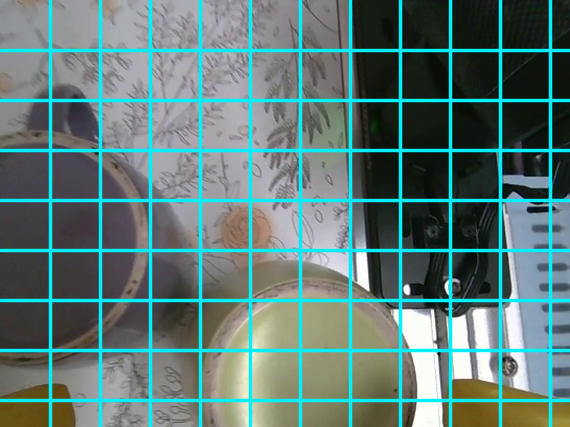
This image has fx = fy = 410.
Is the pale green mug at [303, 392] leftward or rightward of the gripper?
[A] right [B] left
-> A
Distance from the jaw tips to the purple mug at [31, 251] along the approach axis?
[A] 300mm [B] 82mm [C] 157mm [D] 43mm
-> D
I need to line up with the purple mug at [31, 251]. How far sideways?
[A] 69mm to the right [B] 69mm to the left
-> B
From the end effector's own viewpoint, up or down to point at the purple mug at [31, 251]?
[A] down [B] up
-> B
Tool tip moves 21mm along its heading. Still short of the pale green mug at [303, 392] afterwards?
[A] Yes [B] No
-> B
